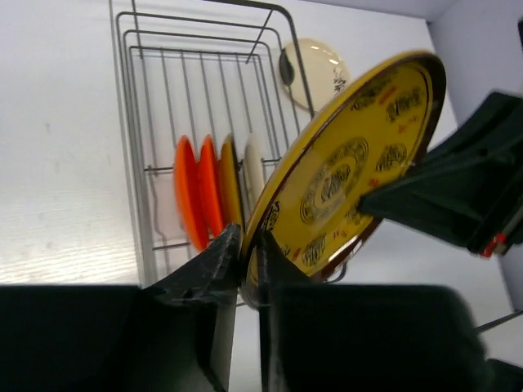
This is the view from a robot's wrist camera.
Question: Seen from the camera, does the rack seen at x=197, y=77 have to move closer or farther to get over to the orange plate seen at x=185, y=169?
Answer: closer

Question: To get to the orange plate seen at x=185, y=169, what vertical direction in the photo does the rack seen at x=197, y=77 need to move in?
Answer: down

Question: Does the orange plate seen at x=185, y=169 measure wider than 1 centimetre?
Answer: yes

